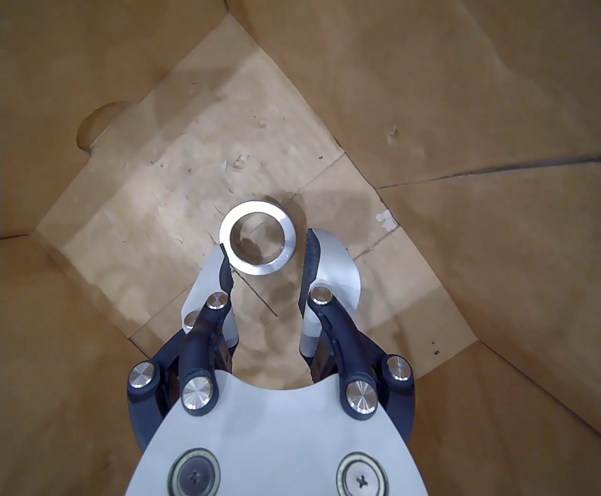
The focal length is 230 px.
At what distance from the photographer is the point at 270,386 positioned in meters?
0.485

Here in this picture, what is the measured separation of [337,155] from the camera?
39.8cm

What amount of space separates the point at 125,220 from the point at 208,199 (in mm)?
166

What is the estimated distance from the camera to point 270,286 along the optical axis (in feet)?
1.473

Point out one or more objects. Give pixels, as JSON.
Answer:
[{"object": "metal ring", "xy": [287, 238]}]

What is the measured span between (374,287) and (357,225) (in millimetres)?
128

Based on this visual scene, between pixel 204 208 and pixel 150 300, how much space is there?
219 millimetres

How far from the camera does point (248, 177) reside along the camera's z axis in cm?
41.2

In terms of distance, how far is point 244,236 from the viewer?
0.434m

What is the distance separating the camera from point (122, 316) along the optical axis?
46.9 centimetres

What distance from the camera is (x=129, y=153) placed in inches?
16.19

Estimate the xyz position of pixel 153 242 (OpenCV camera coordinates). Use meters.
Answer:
(-0.254, -0.001, 0.440)

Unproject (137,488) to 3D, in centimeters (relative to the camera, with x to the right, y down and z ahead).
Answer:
(-4.3, 7.2, 6.1)

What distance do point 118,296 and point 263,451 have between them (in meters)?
0.519

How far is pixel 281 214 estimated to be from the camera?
0.395 metres
